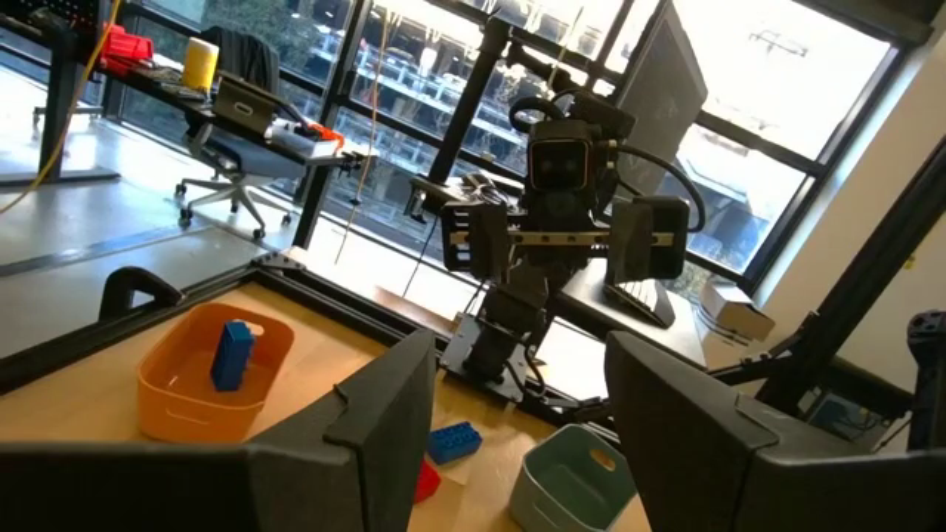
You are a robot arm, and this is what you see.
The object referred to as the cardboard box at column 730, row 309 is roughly 52.3 cm long.
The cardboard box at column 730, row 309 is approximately 26.6 cm in width.
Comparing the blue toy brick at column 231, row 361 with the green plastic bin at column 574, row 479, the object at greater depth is the green plastic bin.
